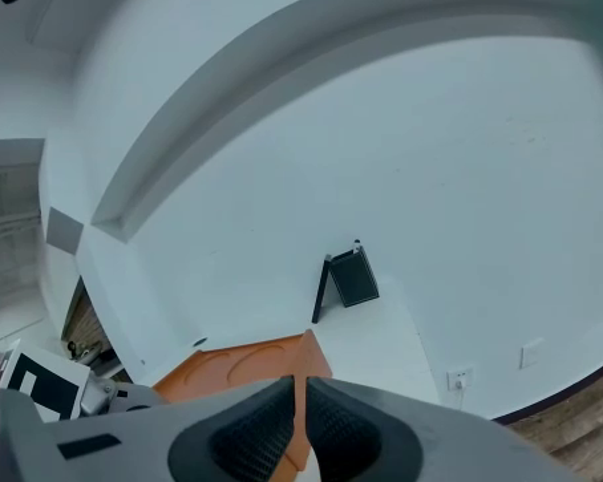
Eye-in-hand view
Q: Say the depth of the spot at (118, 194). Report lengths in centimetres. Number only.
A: 78.7
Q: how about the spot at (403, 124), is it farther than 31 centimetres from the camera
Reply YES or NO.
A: YES
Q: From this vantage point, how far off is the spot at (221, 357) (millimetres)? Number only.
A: 311
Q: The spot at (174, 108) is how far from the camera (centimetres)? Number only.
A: 57.2
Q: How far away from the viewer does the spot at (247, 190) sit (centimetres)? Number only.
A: 65.9
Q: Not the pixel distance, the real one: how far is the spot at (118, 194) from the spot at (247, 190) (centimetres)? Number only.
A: 72.3
